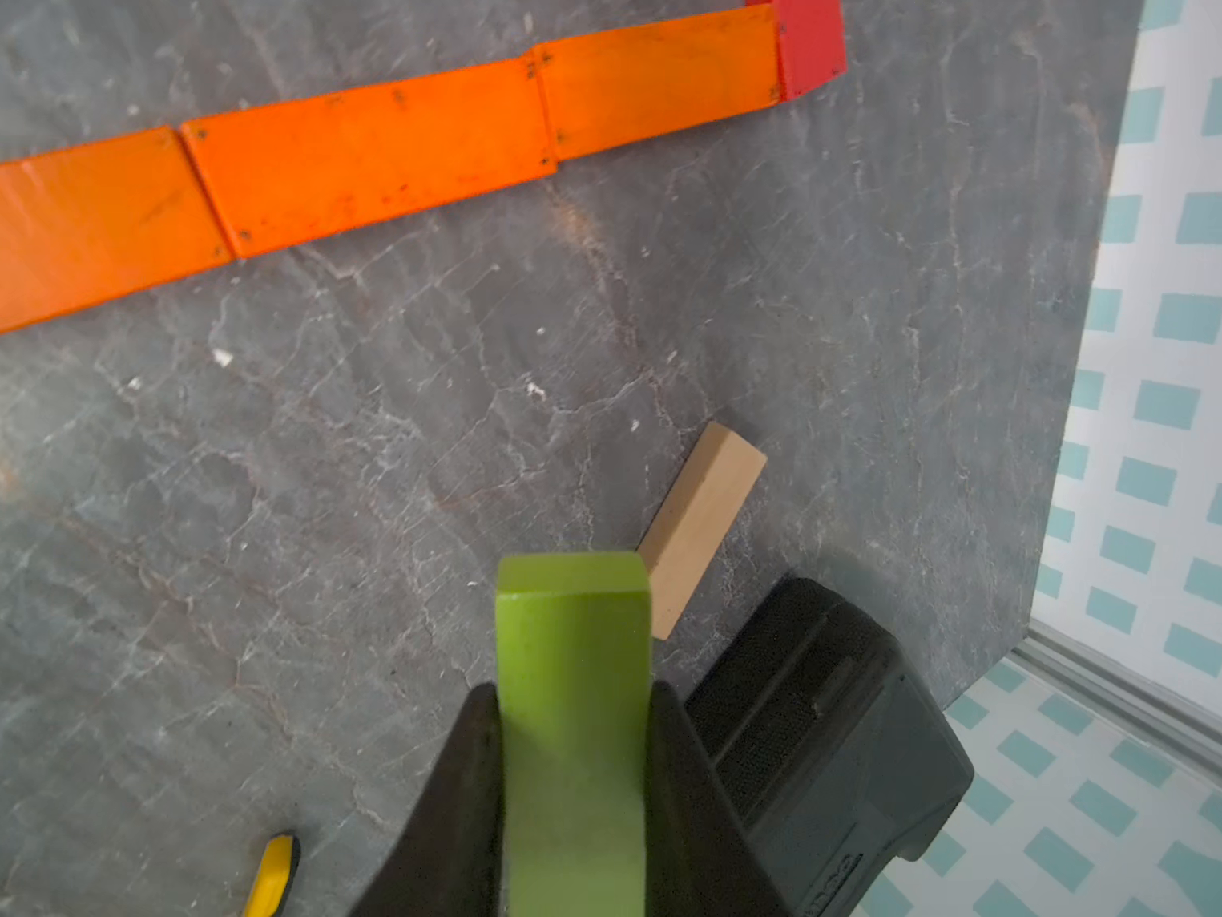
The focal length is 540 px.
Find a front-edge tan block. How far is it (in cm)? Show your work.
Position in the image: (724, 464)
Edges: (657, 514), (717, 547)
Span in pixels = sqrt((717 - 657)^2 + (547 - 514)^2) = 68 px
Actual span ≈ 3.2 cm
Depth = focal length * actual span / span in pixels = 540 * 3.2 / 68 = 25.4 cm
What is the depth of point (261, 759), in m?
0.186
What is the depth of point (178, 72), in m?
0.130
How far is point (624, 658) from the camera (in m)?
0.084
